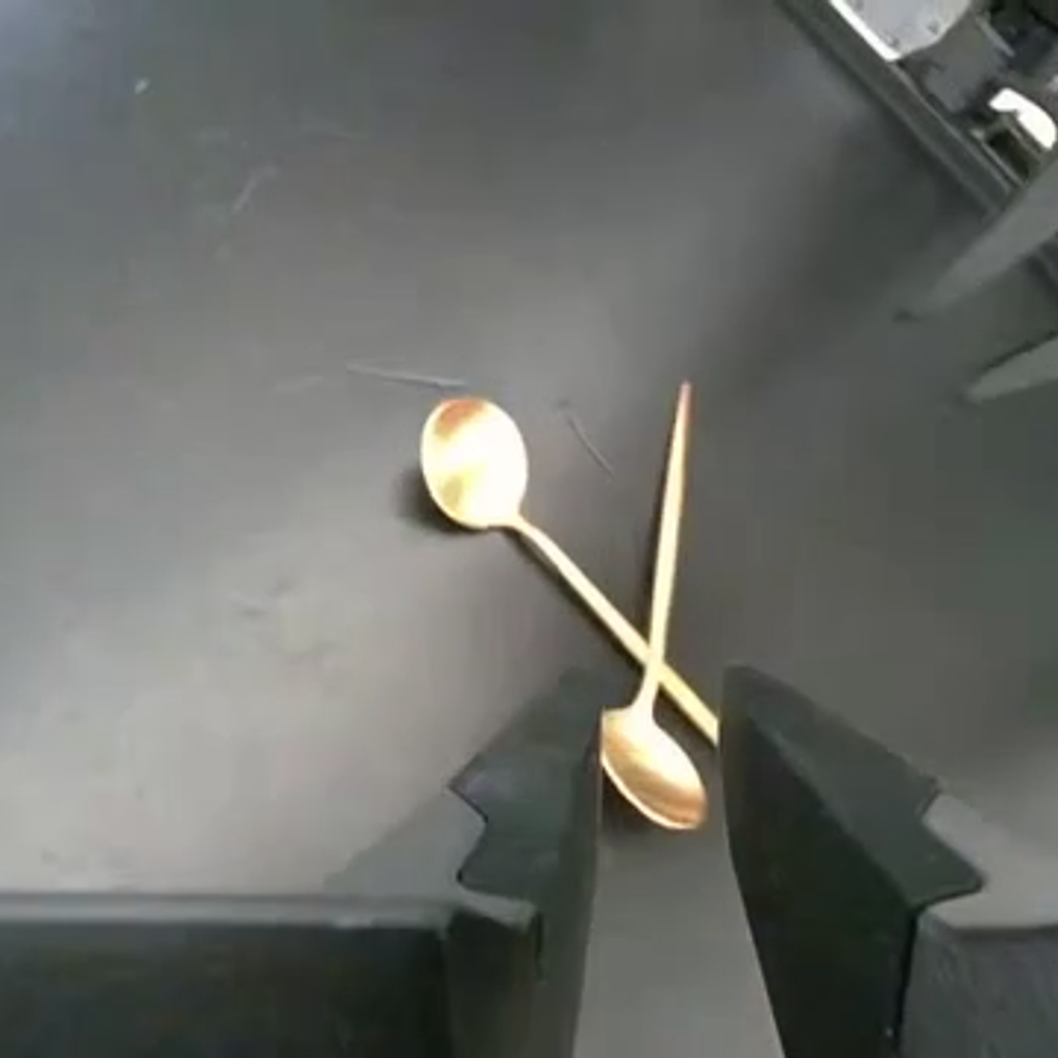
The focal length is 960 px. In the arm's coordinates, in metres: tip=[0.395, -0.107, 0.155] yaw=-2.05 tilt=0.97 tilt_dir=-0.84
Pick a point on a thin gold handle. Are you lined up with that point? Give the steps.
Thin gold handle: pixel (521, 527)
Going straight down, the gripper lands at: (317, 913)
Offset right in the image ≈ 0.048 m
Offset up in the image ≈ 0.120 m
Image right, in the arm's axes = (cos(yaw), sin(yaw)) = (cos(-2.05), sin(-2.05)) = (-0.461, -0.887)
Image up, in the arm's axes = (-sin(yaw), cos(yaw)) = (0.887, -0.461)
Move = offset right × image right + offset up × image up = 0.048 × (-0.461, -0.887) + 0.120 × (0.887, -0.461) = (0.084, -0.098) m
Target = tip + move = (0.395, -0.107) + (0.084, -0.098) = (0.479, -0.205) m
Length of the move = √(0.084² + (-0.098)²) = 0.129 m
Lined up (within 0.02 m)? 0.129 ≥ 0.02, so no
